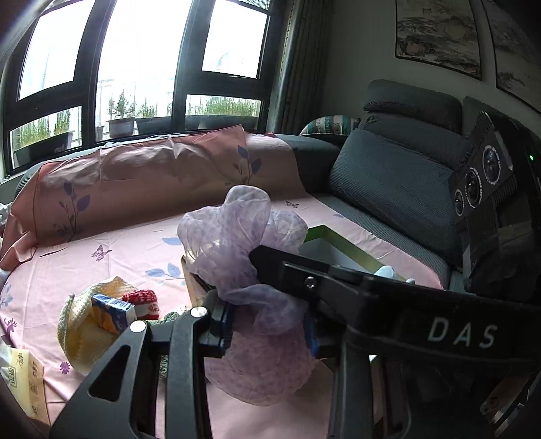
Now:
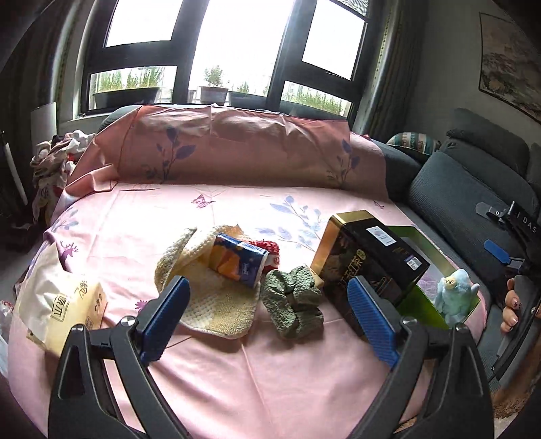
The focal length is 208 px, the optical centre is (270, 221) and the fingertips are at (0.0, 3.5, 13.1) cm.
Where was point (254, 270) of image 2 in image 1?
[124, 325]
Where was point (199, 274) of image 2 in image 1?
[92, 333]
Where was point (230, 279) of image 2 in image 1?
[115, 334]
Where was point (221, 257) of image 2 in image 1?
[100, 316]
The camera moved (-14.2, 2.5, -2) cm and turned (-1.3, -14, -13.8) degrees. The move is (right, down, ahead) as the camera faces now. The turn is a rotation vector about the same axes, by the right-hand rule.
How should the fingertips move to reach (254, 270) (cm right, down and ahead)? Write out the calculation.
Same point in image 1: (124, 325)
Lens distortion: too large to triangulate
Depth by eye ≈ 26.1 cm
Right of the camera ≈ -2.1 cm
Down from the camera ≈ 6.3 cm
From the fingertips = (right, down, depth) − fingertips = (-2.1, 6.3, 26.1) − (0.0, 3.5, 13.1) = (-2.1, 2.8, 13.0) cm
If I closed now, would that point be between the fingertips? no
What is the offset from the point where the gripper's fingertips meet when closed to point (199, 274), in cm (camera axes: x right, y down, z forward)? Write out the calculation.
Same point in image 1: (92, 333)
Lens distortion: too large to triangulate
Depth by eye ≈ 26.7 cm
Right of the camera ≈ -9.8 cm
Down from the camera ≈ 7.3 cm
From the fingertips = (right, down, depth) − fingertips = (-9.8, 7.3, 26.7) − (0.0, 3.5, 13.1) = (-9.8, 3.8, 13.6) cm
If I closed now, would that point be between the fingertips? no
